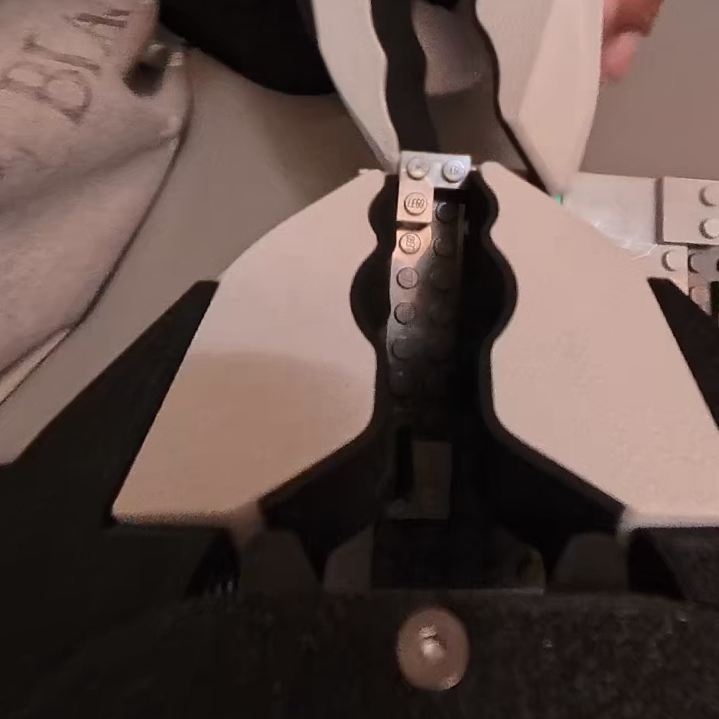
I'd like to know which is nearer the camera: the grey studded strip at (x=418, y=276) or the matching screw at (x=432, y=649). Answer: the matching screw
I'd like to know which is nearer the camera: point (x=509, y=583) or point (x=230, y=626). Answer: point (x=230, y=626)
